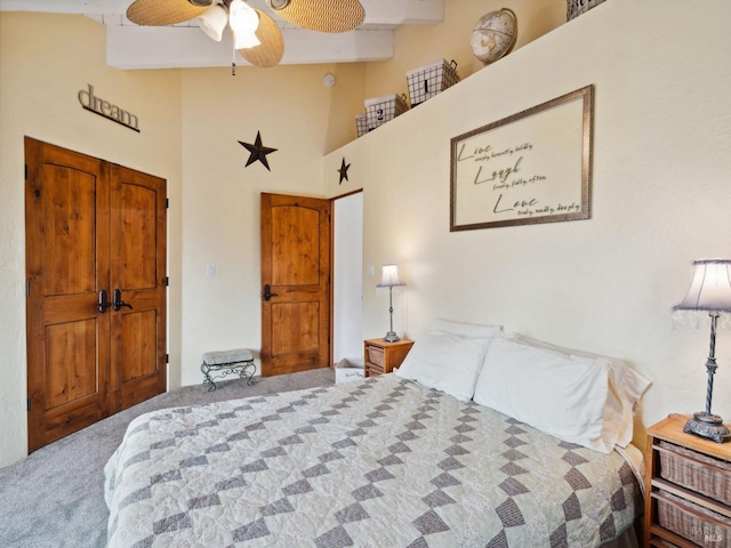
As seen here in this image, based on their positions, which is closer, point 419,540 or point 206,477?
point 419,540

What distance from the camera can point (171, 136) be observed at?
147 inches

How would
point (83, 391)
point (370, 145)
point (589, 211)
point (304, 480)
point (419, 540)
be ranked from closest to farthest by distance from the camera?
point (419, 540)
point (304, 480)
point (589, 211)
point (83, 391)
point (370, 145)

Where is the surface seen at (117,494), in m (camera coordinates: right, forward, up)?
(-0.82, 1.27, -0.73)

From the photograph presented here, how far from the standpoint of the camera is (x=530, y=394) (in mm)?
1800

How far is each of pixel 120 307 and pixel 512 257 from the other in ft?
10.3

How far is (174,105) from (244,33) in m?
2.50

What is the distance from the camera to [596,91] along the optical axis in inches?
76.0

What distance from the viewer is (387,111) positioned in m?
3.63

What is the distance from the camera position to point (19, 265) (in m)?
2.46

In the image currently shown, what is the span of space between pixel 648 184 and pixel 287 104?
3.66 m

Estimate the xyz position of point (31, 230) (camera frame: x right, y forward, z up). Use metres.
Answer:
(-2.21, 2.54, 0.29)

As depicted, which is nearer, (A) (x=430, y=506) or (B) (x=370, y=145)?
(A) (x=430, y=506)

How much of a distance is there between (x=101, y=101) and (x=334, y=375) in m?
3.28

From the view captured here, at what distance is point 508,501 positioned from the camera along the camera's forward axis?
1203mm

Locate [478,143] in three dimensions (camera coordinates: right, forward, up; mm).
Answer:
(756, 2576, 879)

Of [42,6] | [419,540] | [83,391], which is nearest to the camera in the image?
[419,540]

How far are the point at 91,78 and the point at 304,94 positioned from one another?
6.76 ft

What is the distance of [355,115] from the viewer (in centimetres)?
434

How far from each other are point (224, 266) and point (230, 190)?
81 cm

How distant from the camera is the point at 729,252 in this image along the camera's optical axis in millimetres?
1509

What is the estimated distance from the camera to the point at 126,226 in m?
3.31
